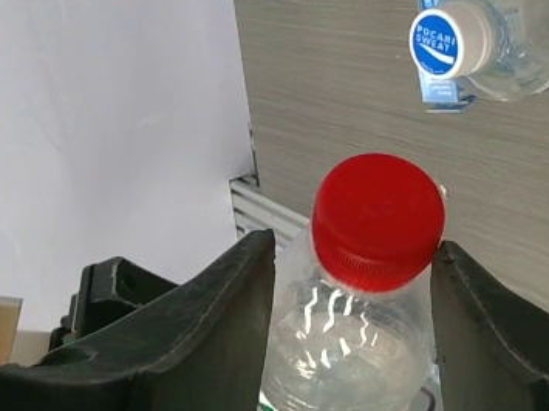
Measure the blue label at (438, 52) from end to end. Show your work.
Physical span ≈ 2.4 cm
Edge pixels: (422, 19), (448, 72)
Apparent span = √((448 - 422)² + (72 - 19)²) = 59 px
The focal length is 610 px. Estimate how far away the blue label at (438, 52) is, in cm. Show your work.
Depth = focal length × physical span / apparent span = 610 × 2.4 / 59 = 24.8 cm
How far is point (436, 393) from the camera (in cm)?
65.8
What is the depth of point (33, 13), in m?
0.641
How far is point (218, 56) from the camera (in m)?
0.802
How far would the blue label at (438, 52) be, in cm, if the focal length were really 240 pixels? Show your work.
Depth = focal length × physical span / apparent span = 240 × 2.4 / 59 = 9.8 cm
